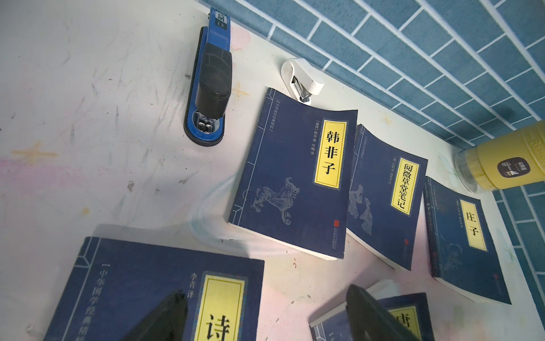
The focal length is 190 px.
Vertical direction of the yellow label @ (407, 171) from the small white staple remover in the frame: down
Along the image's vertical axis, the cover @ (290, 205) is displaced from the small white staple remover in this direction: down.
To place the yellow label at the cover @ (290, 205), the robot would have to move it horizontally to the left in the image.
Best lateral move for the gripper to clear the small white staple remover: left.
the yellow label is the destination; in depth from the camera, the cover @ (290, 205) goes farther
